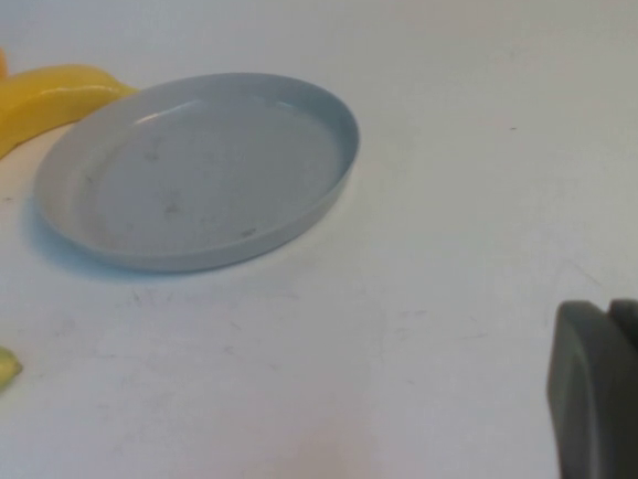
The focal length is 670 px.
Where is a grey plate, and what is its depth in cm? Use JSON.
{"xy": [277, 203], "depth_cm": 38.9}
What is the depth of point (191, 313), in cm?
32.8
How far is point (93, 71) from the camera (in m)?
0.490
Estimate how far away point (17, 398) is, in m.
0.294
